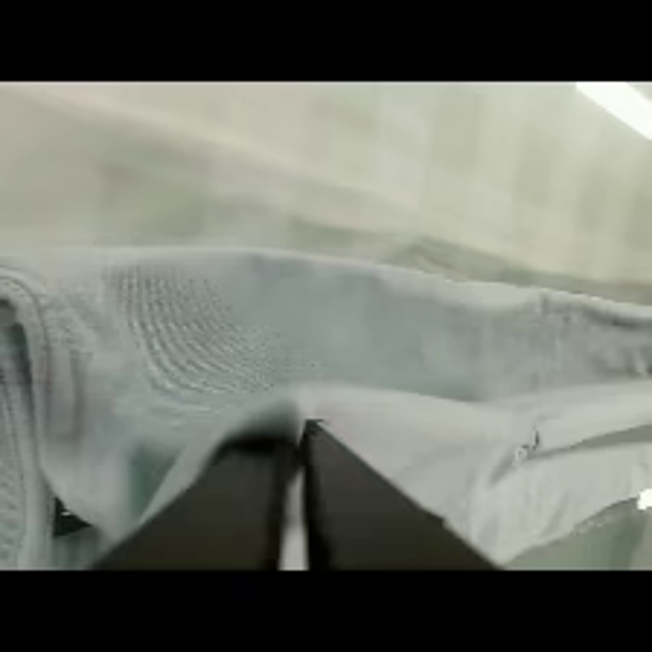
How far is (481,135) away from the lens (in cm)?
34.3

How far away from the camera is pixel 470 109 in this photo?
332 millimetres

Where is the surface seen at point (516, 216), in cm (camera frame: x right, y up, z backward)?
(11.5, 6.5, -37.9)

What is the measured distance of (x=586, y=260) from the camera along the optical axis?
445 mm

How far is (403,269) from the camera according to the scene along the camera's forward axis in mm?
321

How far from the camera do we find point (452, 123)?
1.067 ft

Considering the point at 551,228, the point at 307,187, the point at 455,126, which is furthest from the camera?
the point at 551,228

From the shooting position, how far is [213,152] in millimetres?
239

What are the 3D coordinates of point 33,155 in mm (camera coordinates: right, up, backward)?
(-76, 52, -198)

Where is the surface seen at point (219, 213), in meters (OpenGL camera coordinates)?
(-0.029, 0.043, -0.245)

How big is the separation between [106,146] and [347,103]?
10.7 centimetres

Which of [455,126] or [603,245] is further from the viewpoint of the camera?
[603,245]

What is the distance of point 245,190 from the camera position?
0.251m

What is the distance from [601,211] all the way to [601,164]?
3.0 cm

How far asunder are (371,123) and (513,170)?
0.114 m

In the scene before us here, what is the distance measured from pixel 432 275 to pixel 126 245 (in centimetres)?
16.4

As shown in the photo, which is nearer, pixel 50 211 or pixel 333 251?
pixel 50 211

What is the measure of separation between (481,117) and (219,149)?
15.8cm

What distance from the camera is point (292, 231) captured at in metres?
0.270

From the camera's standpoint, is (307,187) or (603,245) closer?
(307,187)

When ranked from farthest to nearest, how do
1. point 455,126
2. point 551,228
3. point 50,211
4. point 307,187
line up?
point 551,228
point 455,126
point 307,187
point 50,211

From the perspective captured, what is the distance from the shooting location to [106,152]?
0.213 metres

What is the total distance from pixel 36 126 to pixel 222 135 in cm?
6.5
